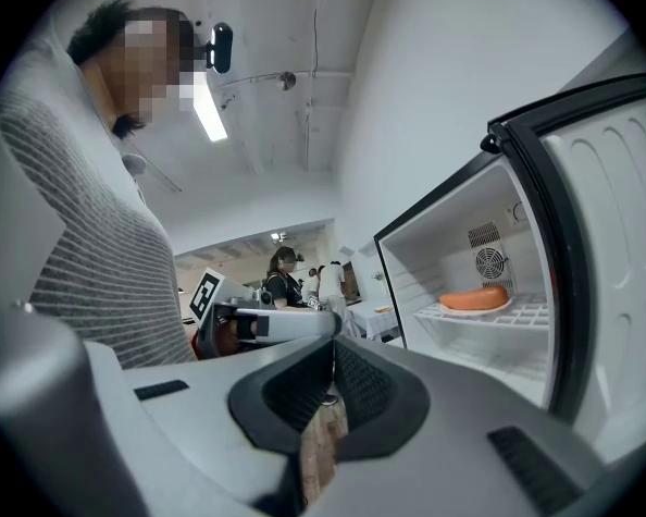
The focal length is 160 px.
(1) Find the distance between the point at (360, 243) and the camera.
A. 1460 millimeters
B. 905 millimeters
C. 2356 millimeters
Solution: C
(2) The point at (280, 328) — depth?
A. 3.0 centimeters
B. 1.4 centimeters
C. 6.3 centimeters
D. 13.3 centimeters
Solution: D
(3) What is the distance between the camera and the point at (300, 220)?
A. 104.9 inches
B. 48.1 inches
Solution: A
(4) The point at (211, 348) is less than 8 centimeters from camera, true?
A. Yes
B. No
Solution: B
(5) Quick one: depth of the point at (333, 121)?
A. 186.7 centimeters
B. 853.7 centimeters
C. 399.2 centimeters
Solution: A
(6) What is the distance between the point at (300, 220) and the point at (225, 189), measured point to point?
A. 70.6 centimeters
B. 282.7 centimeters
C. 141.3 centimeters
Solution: C
